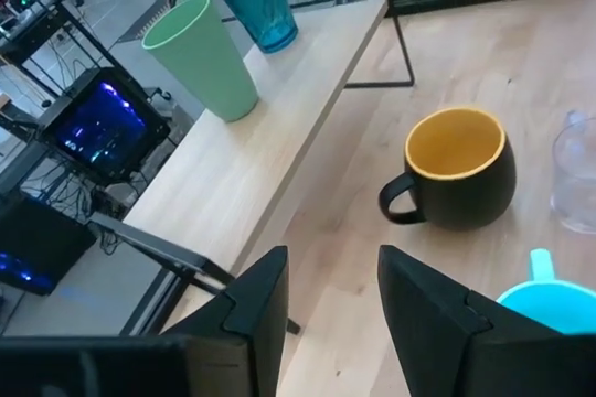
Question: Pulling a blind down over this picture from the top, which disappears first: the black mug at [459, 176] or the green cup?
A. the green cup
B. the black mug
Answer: A. the green cup

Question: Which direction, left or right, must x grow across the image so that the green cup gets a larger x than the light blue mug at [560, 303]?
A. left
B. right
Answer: A. left

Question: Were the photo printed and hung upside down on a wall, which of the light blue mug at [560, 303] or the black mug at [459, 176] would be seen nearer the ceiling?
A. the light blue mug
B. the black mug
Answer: A. the light blue mug

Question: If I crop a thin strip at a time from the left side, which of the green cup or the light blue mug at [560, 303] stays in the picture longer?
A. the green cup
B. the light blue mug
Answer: B. the light blue mug

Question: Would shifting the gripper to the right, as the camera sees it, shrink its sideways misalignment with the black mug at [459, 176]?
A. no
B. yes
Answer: B. yes

